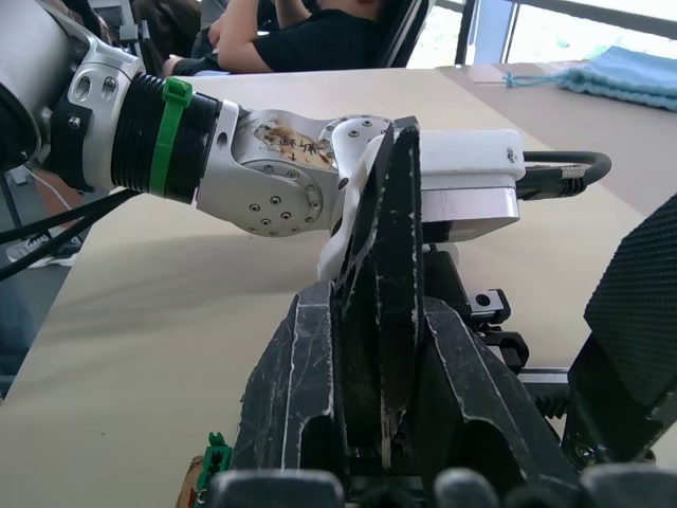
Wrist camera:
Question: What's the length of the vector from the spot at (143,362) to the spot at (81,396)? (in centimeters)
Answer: 2.8 centimeters

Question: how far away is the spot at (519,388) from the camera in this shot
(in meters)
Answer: 0.062 meters

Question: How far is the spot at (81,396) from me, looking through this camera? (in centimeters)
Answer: 18.5 centimeters

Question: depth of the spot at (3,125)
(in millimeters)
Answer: 164 millimeters

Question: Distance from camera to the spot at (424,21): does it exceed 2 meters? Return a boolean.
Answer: false

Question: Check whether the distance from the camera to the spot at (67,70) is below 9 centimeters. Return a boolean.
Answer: false

